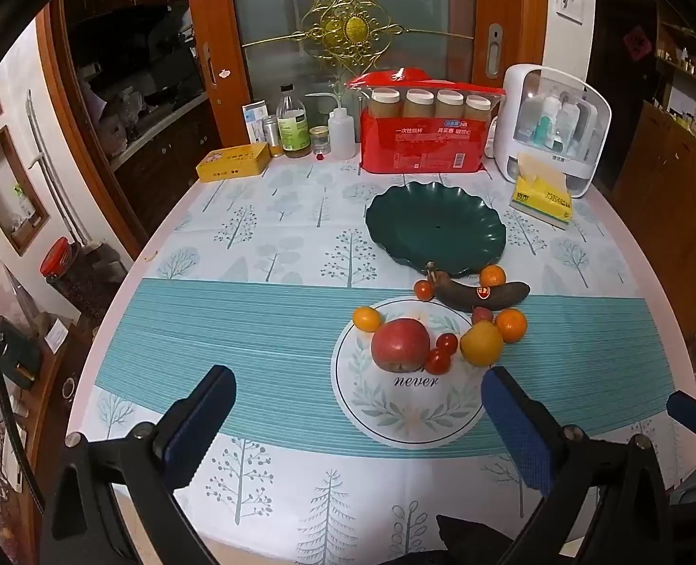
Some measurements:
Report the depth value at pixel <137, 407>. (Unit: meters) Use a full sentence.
The distance between the lens and pixel <137, 407> is 0.306 m.
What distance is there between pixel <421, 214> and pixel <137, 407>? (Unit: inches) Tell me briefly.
Straight-line distance, pixel <421, 214> to pixel <137, 407>: 22.0 in.
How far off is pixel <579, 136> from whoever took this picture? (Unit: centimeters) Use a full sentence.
Pixel <579, 136> has a depth from the camera of 44.3 cm.
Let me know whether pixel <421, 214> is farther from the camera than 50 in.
No
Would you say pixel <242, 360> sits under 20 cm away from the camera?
No
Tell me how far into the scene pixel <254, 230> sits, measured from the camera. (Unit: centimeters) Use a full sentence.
Pixel <254, 230> is at a depth of 51.8 cm.
